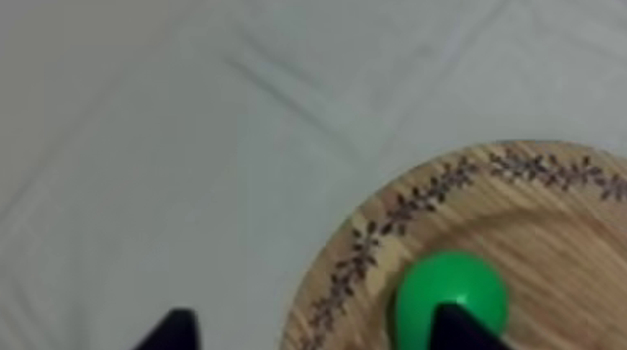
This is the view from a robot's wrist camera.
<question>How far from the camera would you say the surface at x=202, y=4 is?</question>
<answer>Its depth is about 557 mm.</answer>
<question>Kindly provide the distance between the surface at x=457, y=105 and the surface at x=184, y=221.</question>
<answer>Straight line: 235 mm.</answer>
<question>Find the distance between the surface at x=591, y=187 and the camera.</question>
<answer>Somewhere near 419 mm.</answer>
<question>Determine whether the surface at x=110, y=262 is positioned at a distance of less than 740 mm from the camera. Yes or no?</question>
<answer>yes</answer>
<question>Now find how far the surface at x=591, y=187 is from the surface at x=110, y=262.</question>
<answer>378 mm or so.</answer>
